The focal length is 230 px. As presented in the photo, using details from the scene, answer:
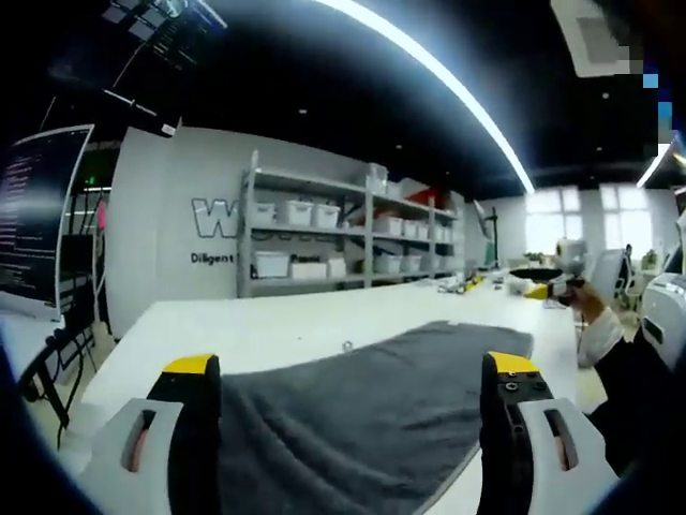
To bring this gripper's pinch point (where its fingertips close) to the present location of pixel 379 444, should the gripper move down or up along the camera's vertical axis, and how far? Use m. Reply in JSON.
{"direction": "down", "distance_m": 0.156}

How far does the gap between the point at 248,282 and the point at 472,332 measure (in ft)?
6.459

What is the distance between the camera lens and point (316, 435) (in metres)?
0.203

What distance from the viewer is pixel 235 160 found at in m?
2.436

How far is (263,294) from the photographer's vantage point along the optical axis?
103.83 inches

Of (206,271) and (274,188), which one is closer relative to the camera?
(206,271)

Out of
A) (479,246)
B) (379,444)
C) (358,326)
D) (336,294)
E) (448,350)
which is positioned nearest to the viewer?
(379,444)

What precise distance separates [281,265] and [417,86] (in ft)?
8.339

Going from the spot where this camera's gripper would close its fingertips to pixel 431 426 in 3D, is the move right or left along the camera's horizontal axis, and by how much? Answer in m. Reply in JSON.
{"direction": "right", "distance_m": 0.106}

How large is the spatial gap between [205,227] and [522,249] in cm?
651.7

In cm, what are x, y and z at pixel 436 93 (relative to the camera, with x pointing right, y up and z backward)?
(104.7, 189.1, -198.7)

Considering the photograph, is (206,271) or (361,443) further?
(206,271)

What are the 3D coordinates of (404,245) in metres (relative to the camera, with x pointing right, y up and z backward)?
(1.101, 0.229, -4.222)

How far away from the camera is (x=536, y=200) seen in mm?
4207

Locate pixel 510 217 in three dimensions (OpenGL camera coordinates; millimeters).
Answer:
(4340, 1055, -4813)

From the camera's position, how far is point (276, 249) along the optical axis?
2.776m

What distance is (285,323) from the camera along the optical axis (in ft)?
2.197

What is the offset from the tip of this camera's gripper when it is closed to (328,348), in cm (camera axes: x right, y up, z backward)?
(-3.8, -15.5, -36.1)

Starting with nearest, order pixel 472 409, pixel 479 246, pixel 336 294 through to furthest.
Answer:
pixel 472 409, pixel 336 294, pixel 479 246

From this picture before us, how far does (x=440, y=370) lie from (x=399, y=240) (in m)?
3.840

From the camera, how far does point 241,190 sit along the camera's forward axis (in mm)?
2504

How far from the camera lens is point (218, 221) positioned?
2.345 m

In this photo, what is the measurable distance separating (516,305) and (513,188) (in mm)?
5434

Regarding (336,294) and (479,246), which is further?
(479,246)

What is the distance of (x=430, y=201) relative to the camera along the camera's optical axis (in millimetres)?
3650

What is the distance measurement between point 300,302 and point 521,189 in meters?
6.044

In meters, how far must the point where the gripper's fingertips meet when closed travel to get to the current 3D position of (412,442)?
0.183
